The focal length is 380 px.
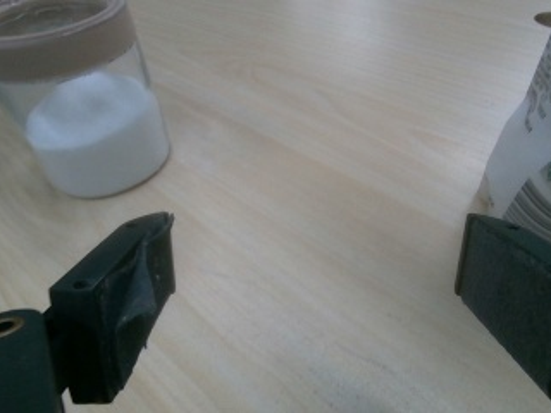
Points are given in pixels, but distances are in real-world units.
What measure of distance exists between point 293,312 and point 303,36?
29.3 cm

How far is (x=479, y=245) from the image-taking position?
0.253 ft

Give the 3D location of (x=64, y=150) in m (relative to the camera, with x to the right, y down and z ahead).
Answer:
(-0.111, -0.030, 0.198)

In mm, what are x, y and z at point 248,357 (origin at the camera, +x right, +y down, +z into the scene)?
(-11, 60, 149)

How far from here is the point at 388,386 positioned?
137mm

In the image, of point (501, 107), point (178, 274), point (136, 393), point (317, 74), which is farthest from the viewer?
point (317, 74)

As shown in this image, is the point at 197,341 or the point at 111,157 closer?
the point at 197,341

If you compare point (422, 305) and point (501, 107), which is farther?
point (501, 107)

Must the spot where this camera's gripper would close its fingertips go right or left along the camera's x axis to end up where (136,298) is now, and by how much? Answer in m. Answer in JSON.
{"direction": "left", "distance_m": 0.039}

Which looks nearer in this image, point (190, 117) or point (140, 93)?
point (140, 93)

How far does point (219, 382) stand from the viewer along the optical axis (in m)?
0.143

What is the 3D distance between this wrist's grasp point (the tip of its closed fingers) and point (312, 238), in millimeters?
78

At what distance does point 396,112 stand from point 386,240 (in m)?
0.116

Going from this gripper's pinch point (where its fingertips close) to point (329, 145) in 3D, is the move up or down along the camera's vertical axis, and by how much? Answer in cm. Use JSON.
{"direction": "up", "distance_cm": 4.6}

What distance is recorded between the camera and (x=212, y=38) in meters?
0.379

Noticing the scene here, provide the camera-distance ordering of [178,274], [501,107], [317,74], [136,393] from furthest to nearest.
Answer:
[317,74]
[501,107]
[178,274]
[136,393]

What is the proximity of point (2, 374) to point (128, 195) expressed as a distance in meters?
0.181

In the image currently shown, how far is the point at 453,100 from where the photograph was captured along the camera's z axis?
0.874 feet

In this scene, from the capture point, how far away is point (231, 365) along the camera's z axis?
5.79 inches

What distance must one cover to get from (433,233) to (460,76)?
0.551 ft

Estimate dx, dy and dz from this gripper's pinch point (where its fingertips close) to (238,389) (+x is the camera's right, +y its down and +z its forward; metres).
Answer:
(-0.024, 0.063, 0.028)

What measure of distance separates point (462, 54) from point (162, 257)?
32.5cm

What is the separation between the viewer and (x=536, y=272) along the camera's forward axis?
2.54 inches

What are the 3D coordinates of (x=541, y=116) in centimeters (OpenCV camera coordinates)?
(10.7, -3.6, 14.8)

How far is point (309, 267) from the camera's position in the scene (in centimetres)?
17.7

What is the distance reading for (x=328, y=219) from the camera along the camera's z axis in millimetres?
197

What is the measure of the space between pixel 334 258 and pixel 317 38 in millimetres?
260
